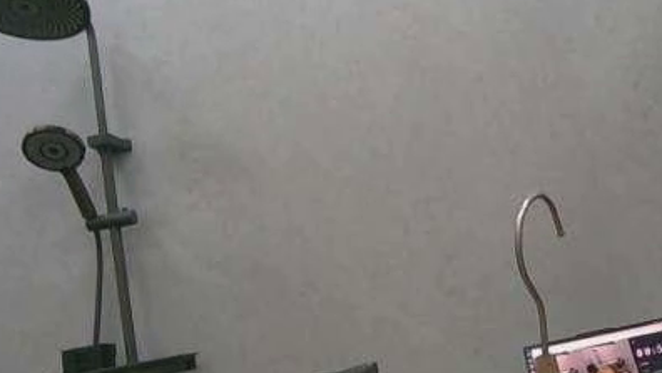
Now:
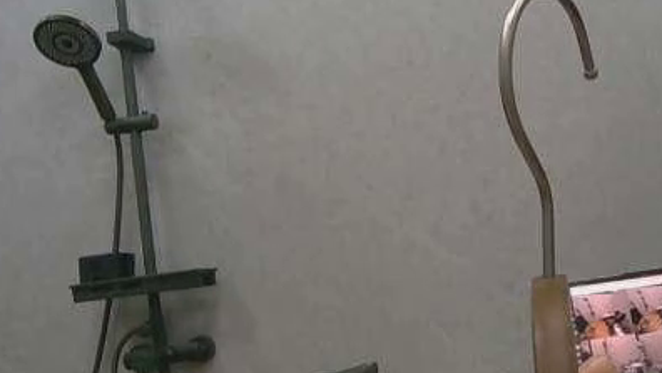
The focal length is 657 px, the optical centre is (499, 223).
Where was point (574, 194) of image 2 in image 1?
[529, 264]
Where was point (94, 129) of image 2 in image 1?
[74, 227]
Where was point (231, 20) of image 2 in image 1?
[205, 120]
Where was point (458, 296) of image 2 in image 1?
[428, 365]
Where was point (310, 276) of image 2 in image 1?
[287, 355]
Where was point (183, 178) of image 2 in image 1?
[161, 268]
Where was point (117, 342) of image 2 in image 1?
out of view
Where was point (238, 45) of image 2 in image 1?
[212, 143]
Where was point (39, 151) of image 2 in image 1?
[18, 250]
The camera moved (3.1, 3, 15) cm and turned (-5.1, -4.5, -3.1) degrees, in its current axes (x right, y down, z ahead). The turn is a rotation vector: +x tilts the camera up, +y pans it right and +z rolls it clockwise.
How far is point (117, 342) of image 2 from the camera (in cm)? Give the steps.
Same point in image 1: out of view, so can't triangulate
Estimated depth ≈ 151.5 cm
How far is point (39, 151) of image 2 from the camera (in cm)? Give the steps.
Same point in image 1: (18, 250)
Lens distortion: small
Corrected for the turn = (18, 250) rotated by (5.1, 4.5, 3.1) degrees = (93, 168)
Disparity in x = 93 - 39 = 54 px
Pixels from centre = 93 - 499 = -406 px
Depth = (focal length * move right - pixels from centre * move ahead) / disparity = (657 * 3.1 - (-406) * 15) / 54 = (2036.7 - (-6090)) / 54 = 8126.7 / 54 = 150.5 cm
